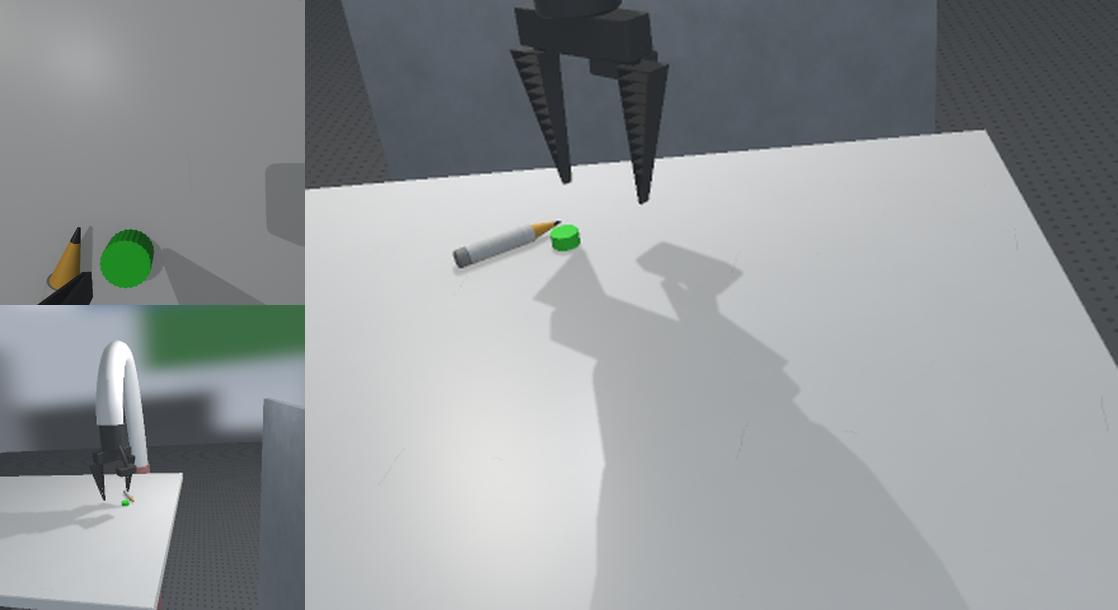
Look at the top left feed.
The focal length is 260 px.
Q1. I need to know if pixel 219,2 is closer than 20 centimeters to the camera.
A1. Yes

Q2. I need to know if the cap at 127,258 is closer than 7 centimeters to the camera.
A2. No

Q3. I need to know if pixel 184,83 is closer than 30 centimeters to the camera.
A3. Yes

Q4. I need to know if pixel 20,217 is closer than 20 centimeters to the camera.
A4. Yes

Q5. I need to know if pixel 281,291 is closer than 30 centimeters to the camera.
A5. Yes

